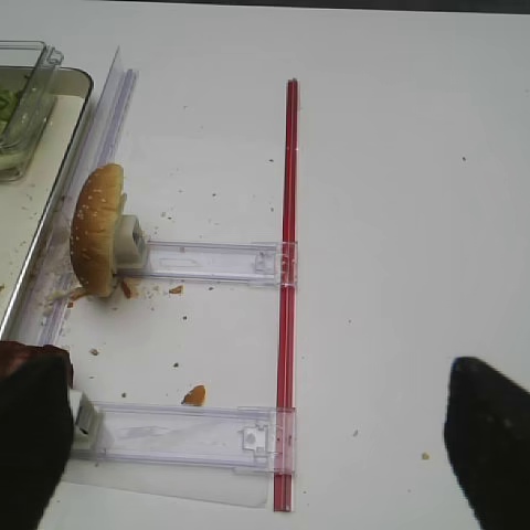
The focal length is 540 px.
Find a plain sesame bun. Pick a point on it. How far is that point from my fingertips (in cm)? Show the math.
Where the fingertips would meet: pixel (258, 397), depth ≈ 11.9 cm
Plain sesame bun: pixel (99, 201), depth ≈ 34.3 cm
Ahead = object depth - fingertip depth = 34.3 - 11.9 = 22.4 cm
Right of the fingertips ≈ -10.1 cm
Down from the fingertips ≈ -6.3 cm
Distance = √(ahead² + right² + down²) = √(22.4² + (-10.1)² + (-6.3)²) = 25.4 cm
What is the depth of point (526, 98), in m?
0.533
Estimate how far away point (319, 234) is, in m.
0.429
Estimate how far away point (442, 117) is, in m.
0.516
